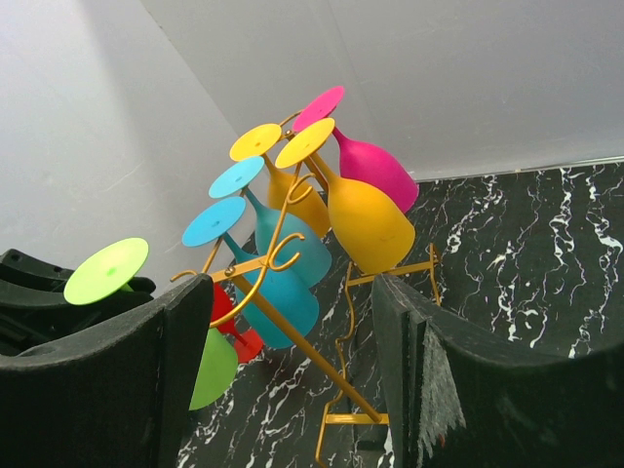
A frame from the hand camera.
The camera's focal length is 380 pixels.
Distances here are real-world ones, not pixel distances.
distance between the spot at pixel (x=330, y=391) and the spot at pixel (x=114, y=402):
0.548 m.
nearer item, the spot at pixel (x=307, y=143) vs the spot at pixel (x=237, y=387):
The spot at pixel (x=307, y=143).
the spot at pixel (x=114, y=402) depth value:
0.071 m.
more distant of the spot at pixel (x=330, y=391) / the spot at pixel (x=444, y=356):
The spot at pixel (x=330, y=391).
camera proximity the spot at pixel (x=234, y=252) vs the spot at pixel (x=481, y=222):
The spot at pixel (x=234, y=252).
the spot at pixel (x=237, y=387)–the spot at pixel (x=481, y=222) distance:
0.517 m.
